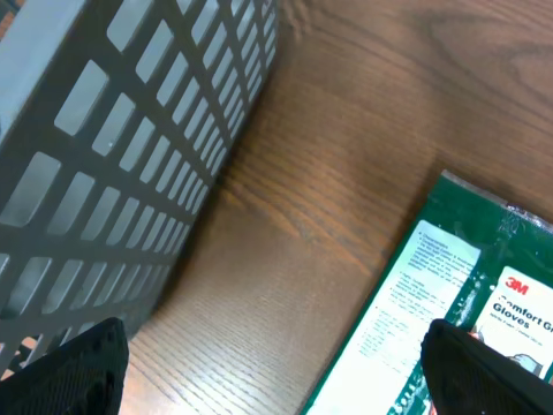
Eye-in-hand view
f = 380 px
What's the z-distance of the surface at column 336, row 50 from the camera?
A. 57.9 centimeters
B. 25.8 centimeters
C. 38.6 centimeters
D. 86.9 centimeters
C

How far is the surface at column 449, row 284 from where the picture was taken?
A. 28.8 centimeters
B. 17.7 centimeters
A

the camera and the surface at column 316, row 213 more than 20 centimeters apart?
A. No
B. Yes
B

